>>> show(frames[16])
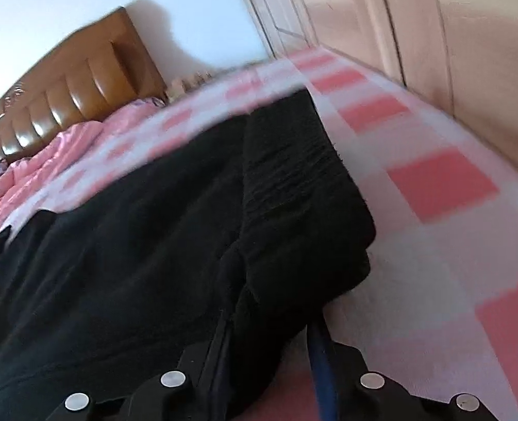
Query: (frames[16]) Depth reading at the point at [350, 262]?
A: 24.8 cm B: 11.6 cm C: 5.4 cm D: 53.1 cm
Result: B
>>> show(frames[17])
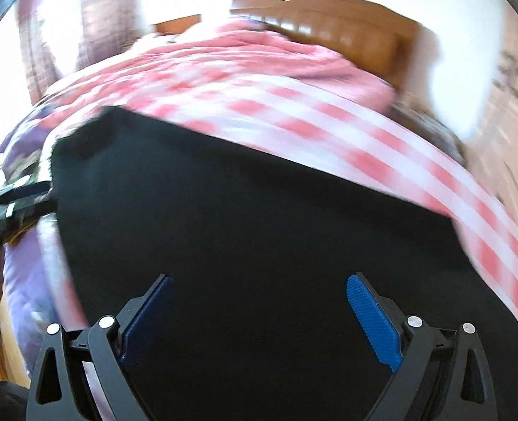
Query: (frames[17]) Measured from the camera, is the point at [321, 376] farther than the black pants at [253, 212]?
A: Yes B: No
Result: B
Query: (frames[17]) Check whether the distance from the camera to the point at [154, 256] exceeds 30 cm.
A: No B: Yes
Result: A
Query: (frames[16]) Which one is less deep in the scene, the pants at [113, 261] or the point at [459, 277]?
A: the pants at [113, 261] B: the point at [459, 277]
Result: B
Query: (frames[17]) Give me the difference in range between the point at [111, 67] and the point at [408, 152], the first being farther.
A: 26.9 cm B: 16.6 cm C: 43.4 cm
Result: C
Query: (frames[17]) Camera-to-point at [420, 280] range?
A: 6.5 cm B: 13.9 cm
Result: B
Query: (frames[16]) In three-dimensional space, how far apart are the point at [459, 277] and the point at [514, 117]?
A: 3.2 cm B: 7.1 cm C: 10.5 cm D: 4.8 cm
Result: C
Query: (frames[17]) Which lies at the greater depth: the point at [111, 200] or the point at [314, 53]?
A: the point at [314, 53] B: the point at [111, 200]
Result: A
